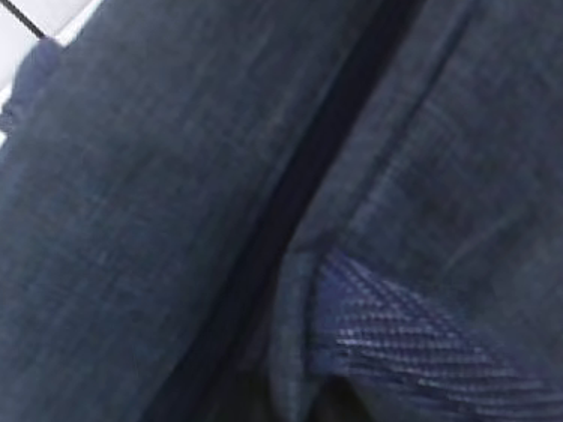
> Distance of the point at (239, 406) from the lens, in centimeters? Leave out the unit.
10.4
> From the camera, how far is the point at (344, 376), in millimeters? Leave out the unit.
106
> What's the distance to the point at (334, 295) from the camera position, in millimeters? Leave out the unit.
108
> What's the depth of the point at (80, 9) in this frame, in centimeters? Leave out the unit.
42.4
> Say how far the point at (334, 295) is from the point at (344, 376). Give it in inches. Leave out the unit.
0.5
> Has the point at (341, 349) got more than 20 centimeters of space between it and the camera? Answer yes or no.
No.
